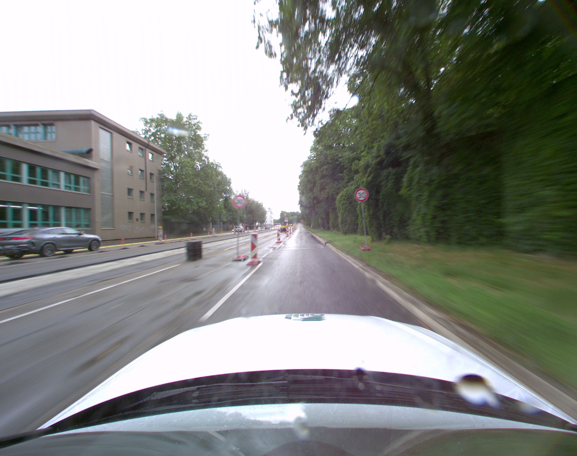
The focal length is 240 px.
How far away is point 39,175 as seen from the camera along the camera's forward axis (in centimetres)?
2622

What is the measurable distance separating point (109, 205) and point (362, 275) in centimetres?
3956

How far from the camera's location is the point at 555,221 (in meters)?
5.33

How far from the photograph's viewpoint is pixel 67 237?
50.7 ft

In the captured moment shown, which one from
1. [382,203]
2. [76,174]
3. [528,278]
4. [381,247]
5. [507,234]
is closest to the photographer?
[528,278]

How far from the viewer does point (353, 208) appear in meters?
26.1

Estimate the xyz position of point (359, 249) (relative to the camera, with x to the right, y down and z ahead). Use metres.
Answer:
(3.33, 0.96, 11.07)

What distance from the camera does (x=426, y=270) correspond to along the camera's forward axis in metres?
5.86

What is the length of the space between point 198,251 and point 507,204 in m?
11.9

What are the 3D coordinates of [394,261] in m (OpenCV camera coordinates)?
(3.53, 1.09, 7.84)

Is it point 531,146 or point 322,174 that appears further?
point 322,174

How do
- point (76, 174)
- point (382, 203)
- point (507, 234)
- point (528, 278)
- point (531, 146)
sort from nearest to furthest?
point (528, 278) → point (531, 146) → point (507, 234) → point (382, 203) → point (76, 174)

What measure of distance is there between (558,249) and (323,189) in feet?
103

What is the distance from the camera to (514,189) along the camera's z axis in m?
6.41

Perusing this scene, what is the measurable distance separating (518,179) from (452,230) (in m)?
3.04

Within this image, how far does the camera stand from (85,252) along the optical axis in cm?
1671

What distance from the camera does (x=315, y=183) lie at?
41279mm

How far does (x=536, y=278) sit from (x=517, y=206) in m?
3.18

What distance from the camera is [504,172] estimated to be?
7120 mm

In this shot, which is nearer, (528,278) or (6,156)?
(528,278)

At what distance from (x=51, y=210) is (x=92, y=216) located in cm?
496

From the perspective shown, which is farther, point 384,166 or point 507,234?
point 384,166

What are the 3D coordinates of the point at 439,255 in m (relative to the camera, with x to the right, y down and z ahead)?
(4.68, 0.85, 7.23)
